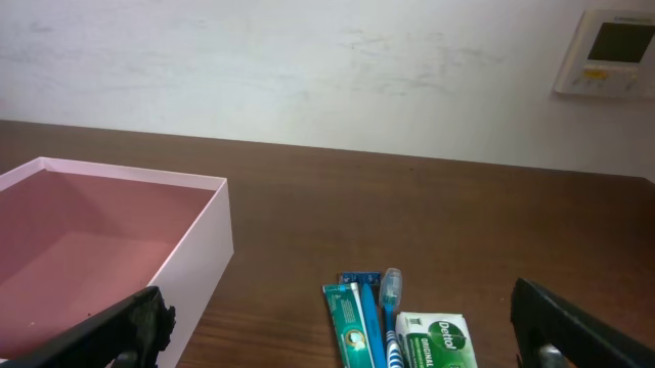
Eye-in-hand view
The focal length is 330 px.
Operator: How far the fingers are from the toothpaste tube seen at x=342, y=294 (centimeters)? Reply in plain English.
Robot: The toothpaste tube seen at x=342, y=294 lies roughly 22.2 cm from the fingertips.
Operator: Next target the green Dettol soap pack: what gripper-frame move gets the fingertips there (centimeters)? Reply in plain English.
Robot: The TCP reaches the green Dettol soap pack after a tool-frame translation of 8.2 cm right, 13.7 cm down and 11.0 cm forward.
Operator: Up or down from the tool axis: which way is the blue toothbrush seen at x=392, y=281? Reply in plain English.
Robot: To aim directly at the blue toothbrush seen at x=392, y=281, the end effector must shift, in its own frame, down.
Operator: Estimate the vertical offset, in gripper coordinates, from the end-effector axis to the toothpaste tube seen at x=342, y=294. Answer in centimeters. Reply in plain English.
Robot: The gripper's vertical error to the toothpaste tube seen at x=342, y=294, expressed in its own frame, is 15.0 cm down.
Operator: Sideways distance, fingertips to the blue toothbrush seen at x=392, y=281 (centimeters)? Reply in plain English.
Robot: The sideways correction needed to align the end effector with the blue toothbrush seen at x=392, y=281 is 6.2 cm right.
